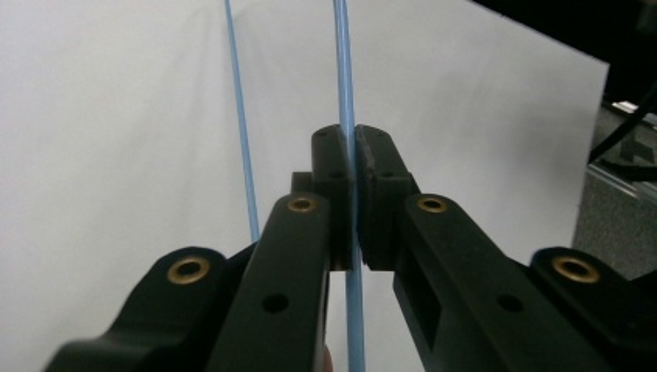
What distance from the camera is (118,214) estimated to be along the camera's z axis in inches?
8.31

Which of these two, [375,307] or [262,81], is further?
[262,81]

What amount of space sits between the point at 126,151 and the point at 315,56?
0.576ft

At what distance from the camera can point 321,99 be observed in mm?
283

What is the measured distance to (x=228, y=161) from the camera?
9.50 inches

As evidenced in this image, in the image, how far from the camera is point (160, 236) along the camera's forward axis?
0.209 meters

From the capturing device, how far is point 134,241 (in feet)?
0.673

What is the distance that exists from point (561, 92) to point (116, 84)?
411mm

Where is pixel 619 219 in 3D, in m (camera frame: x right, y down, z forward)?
(1.030, 0.117, 1.182)

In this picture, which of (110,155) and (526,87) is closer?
(110,155)

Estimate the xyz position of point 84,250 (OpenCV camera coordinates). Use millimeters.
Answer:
(-145, 38, 198)

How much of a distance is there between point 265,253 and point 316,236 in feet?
0.036

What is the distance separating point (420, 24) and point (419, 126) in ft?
0.456

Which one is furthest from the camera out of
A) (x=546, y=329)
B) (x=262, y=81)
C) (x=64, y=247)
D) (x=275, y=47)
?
(x=275, y=47)

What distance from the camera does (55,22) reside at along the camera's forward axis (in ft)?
0.903

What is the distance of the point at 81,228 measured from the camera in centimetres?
20.3

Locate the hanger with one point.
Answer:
(344, 76)

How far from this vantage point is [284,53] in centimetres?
30.1
